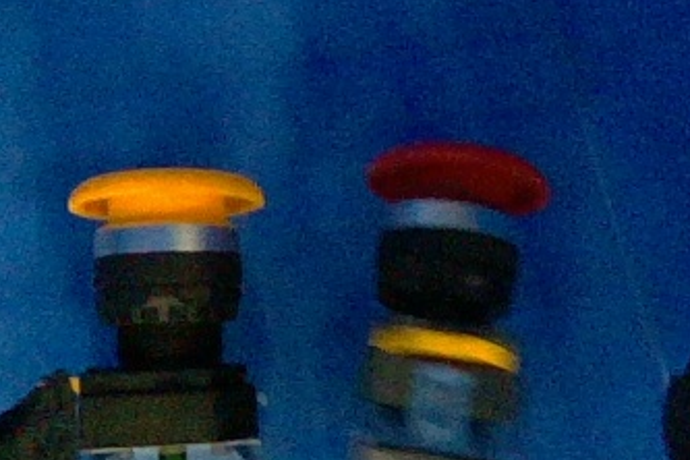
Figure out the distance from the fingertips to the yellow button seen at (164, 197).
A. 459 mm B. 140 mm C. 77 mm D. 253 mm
C

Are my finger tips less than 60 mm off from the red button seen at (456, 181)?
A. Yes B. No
B

